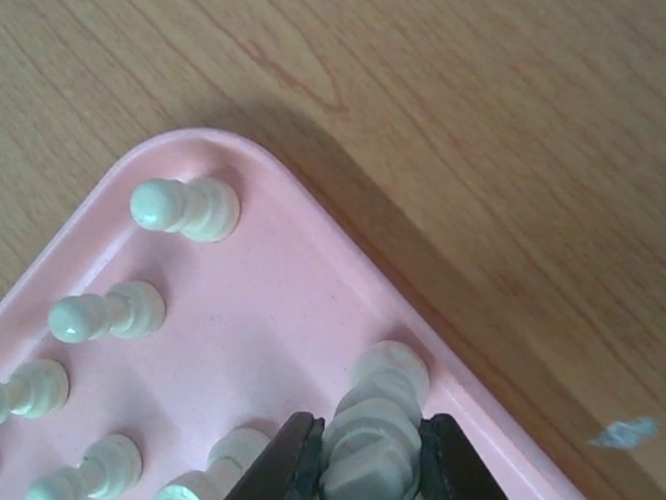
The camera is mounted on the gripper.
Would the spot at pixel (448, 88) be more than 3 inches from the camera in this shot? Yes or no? yes
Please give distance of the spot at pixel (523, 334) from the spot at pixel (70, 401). 5.0 inches
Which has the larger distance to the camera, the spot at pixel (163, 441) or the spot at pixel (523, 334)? the spot at pixel (163, 441)
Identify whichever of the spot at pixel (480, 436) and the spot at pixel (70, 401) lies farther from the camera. the spot at pixel (70, 401)
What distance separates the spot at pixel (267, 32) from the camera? 5.6 inches
